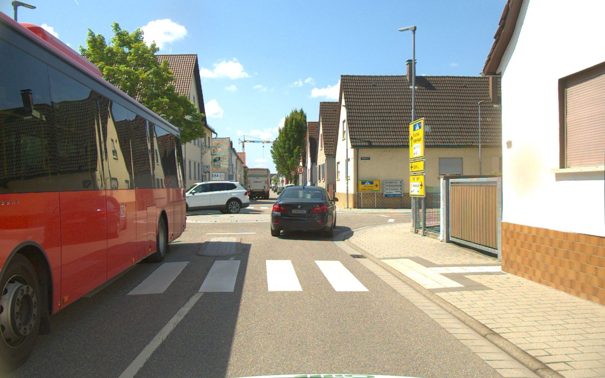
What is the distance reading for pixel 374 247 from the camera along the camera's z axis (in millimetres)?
12512

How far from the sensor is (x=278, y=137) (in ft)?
199

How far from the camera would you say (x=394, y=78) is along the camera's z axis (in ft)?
120

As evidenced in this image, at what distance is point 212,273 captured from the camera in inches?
346

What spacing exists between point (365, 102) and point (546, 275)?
28.3 meters

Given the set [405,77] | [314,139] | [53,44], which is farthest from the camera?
[314,139]

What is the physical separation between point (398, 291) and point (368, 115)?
90.4 ft

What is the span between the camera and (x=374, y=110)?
113 ft

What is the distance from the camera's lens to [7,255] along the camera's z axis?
4004 millimetres

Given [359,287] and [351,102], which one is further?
[351,102]

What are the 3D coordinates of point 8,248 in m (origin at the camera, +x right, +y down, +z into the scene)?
(-2.37, 0.47, 4.03)

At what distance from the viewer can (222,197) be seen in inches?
1024

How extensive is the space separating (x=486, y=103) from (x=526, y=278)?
29.7m

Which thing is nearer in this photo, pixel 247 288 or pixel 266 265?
pixel 247 288

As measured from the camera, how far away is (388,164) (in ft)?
107

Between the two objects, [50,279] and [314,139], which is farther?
[314,139]

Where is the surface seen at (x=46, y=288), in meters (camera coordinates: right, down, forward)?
(-2.53, 0.95, 4.93)

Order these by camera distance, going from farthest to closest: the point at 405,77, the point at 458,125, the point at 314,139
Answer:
the point at 314,139 > the point at 405,77 > the point at 458,125

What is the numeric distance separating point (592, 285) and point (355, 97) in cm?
2960

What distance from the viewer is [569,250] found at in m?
7.00

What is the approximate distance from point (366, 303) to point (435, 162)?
2764 cm

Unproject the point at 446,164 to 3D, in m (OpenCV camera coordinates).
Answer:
(9.11, -1.35, 33.33)

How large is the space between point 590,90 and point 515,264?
3.07 metres
